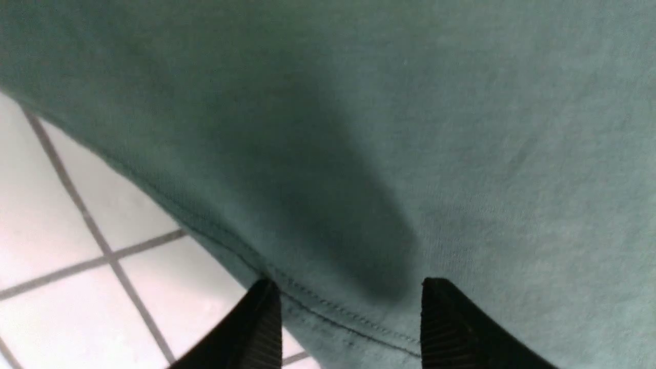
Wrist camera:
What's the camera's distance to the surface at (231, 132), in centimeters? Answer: 11 centimeters
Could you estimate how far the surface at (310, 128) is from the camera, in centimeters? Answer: 11 centimeters
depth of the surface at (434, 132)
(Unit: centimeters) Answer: 11 centimeters
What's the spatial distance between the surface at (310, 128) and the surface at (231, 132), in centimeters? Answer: 2 centimeters
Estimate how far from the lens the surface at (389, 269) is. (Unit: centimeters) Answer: 12 centimeters
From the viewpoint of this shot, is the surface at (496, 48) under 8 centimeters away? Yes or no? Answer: No
